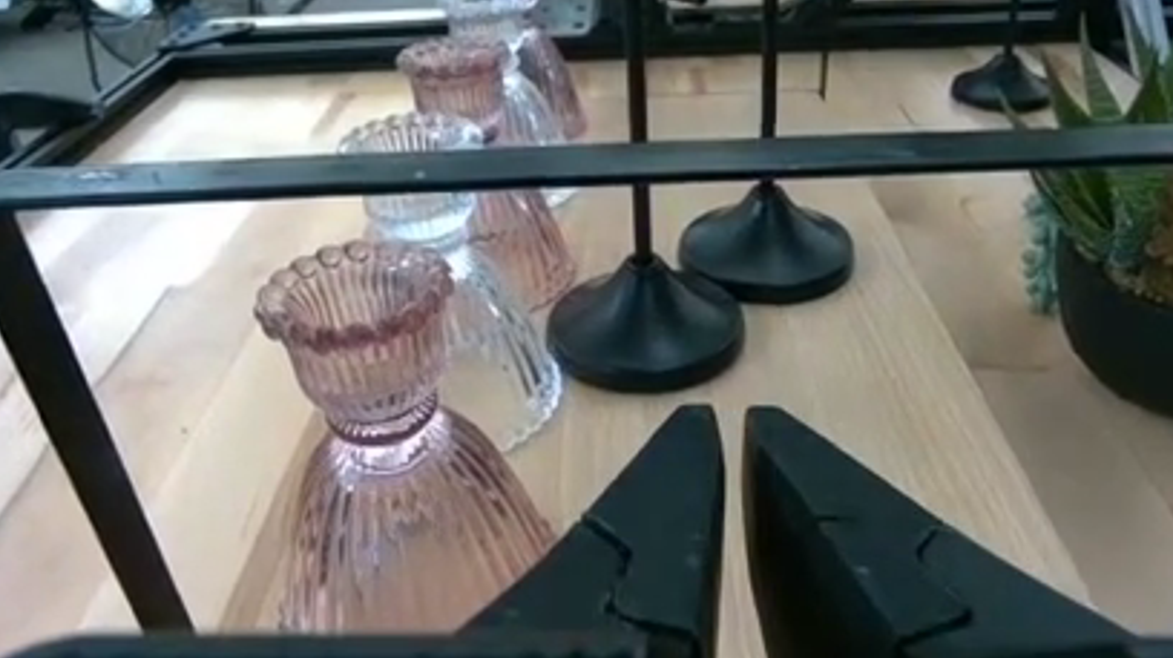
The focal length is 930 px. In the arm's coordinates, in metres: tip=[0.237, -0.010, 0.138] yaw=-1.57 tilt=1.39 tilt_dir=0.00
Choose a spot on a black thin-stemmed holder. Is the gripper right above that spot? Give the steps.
Black thin-stemmed holder: pixel (648, 329)
Going straight down, the gripper lands: below the picture
Gap right in the picture ≈ -0.014 m
Gap up in the picture ≈ 0.227 m
Picture right, in the arm's axes = (cos(yaw), sin(yaw)) = (cos(-1.57), sin(-1.57)) = (0.001, -1.000)
Picture up, in the arm's axes = (-sin(yaw), cos(yaw)) = (1.000, 0.001)
Move = gap right · picture right + gap up · picture up = -0.014 · (0.001, -1.000) + 0.227 · (1.000, 0.001) = (0.227, 0.014) m
Goal = tip + move = (0.237, -0.010) + (0.227, 0.014) = (0.464, 0.004) m
Length of the move = √(0.227² + 0.014²) = 0.227 m
Lined up (within 0.02 m)? 0.227 ≥ 0.02, so no
